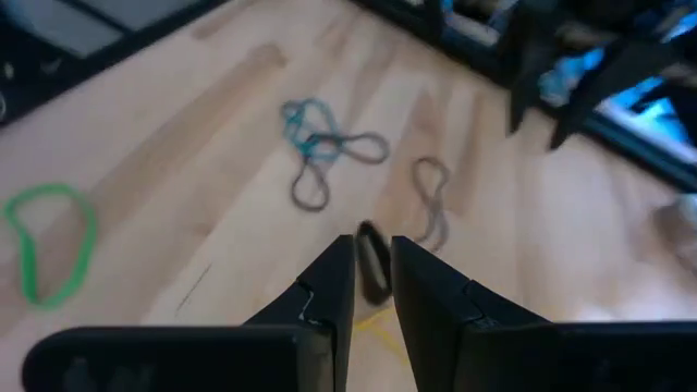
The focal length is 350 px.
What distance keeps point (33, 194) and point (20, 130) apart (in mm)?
50

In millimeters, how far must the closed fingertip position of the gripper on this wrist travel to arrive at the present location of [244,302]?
127

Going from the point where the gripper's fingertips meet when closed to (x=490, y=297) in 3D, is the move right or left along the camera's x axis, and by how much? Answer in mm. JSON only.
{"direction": "right", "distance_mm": 17}

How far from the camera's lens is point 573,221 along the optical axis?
14.70 inches

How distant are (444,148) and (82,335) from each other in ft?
1.183

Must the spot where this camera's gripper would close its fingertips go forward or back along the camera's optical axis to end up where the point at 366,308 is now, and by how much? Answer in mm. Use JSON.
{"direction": "forward", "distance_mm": 121}

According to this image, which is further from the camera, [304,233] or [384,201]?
[384,201]

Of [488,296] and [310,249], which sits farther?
[310,249]

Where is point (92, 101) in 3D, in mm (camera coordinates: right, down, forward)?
(-178, -65, 246)

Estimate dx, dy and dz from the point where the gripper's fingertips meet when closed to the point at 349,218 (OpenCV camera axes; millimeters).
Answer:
(-8, -1, 160)

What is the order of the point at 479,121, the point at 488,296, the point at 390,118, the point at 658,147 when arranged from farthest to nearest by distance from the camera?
the point at 658,147 → the point at 479,121 → the point at 390,118 → the point at 488,296

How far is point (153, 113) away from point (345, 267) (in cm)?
23.9

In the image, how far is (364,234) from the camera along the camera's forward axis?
251mm

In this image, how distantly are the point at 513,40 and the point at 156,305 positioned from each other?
10.77 inches

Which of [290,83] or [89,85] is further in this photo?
[290,83]

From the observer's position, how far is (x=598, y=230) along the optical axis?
38.1 centimetres

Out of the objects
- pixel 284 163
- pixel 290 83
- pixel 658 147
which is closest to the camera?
pixel 284 163

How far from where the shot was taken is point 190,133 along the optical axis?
0.261m

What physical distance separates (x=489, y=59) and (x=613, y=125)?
0.218m

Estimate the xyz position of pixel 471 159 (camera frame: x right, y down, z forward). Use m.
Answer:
(0.131, -0.037, 0.371)

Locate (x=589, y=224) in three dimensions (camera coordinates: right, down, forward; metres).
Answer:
(0.264, 0.033, 0.380)

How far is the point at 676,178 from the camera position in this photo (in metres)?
0.505

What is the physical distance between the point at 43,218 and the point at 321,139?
0.195 meters

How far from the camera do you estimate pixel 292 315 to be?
0.062 metres

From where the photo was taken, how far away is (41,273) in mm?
177

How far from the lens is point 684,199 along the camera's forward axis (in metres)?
0.435

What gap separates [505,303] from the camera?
66mm
